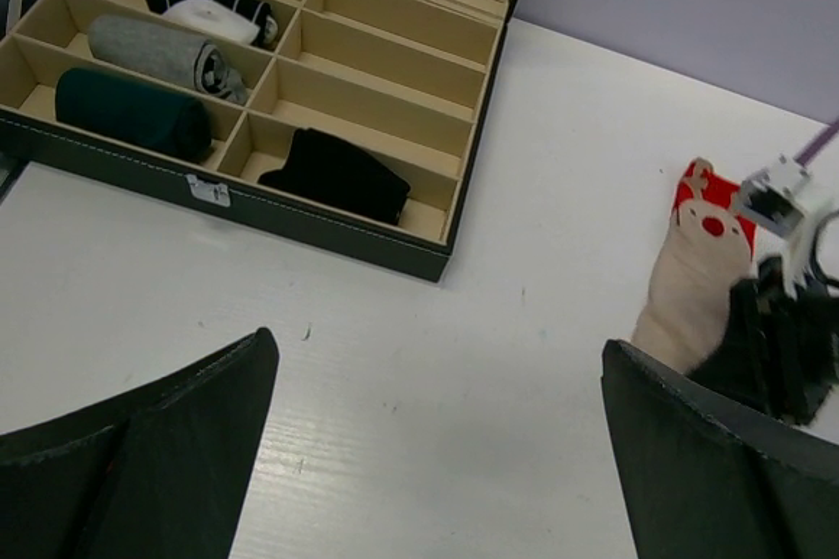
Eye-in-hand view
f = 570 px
Is the dark green roll seen at (x=155, y=119) inside a full-height crop that spans from the image's left edge to the gripper?

Yes

Should a person facing the camera turn left to look at the grey roll seen at (x=181, y=58)?

No

